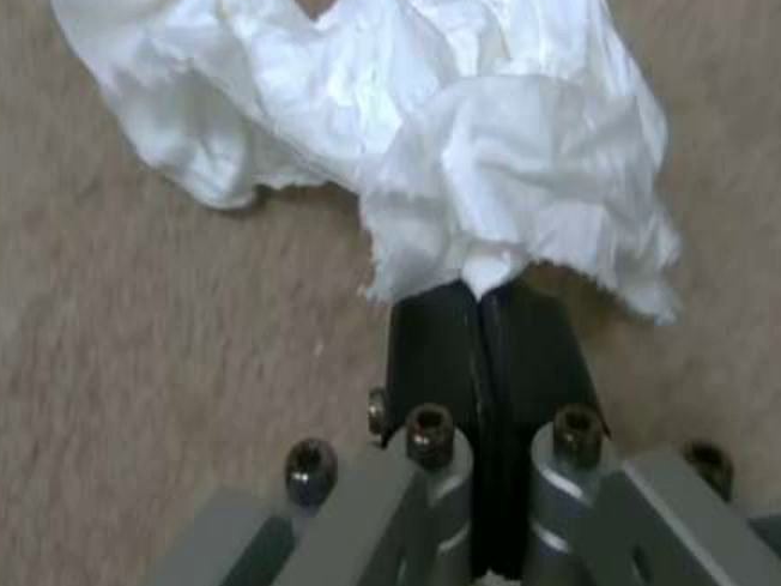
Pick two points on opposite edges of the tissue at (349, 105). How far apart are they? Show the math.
Real size ~ 13.2 cm
Opposite edges: (98, 80), (665, 137)
Apparent size = sqrt((665 - 98)**2 + (137 - 80)**2) = 570 px
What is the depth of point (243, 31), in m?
0.137
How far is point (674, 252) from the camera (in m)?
0.133
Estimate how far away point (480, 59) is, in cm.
13.2
